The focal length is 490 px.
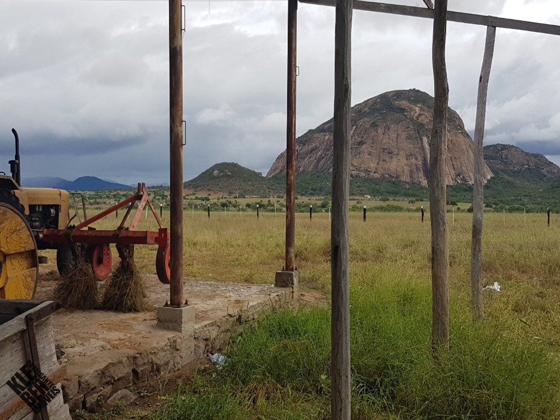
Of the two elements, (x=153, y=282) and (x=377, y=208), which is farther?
(x=377, y=208)

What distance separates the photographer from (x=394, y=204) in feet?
169

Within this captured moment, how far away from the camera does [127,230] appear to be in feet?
20.2

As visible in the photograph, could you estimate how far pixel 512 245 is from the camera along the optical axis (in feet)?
42.1

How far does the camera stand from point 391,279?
738 cm

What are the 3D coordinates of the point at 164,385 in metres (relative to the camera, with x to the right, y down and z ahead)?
(-1.00, 1.52, 4.21)

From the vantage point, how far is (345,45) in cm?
298

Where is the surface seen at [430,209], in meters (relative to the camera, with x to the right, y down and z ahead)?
(1.41, -0.01, 4.55)

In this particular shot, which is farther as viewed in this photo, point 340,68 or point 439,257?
point 439,257

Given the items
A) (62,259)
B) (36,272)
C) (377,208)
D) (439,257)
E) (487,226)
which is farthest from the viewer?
(377,208)

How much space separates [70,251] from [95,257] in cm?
130

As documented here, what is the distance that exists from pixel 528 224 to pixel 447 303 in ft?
65.2

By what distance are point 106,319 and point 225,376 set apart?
67.0 inches

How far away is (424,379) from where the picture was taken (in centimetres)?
382

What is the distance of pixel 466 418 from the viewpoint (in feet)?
11.5

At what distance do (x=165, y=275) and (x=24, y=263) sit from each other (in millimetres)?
1758

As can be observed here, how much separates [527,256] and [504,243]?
2271 mm

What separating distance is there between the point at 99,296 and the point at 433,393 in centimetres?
416

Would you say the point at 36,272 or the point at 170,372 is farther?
the point at 36,272

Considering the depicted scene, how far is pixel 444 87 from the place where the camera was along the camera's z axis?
182 inches

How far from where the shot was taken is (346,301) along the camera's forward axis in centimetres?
300

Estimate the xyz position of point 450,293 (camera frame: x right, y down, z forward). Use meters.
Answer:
(2.33, 1.14, 6.65)

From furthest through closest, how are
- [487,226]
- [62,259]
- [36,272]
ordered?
[487,226]
[62,259]
[36,272]
